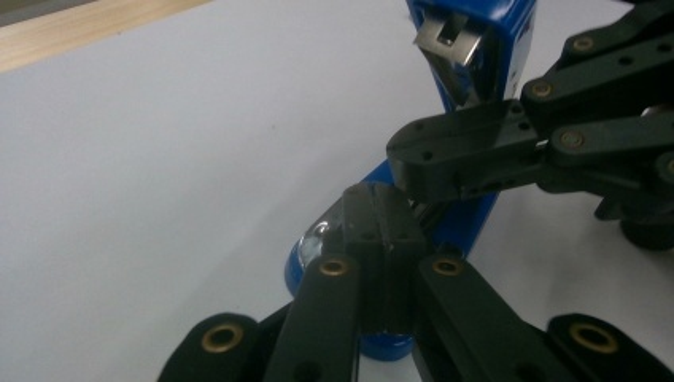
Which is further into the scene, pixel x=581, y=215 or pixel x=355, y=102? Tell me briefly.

Pixel x=355, y=102, I'd say.

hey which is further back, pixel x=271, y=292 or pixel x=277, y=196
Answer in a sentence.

That's pixel x=277, y=196.

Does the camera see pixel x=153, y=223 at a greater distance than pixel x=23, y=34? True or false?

False.

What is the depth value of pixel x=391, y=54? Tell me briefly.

25.5 centimeters, roughly.

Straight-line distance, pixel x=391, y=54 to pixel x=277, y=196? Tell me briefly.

About 15.5 centimeters.

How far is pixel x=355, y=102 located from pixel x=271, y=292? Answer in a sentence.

My estimate is 13.0 centimeters.

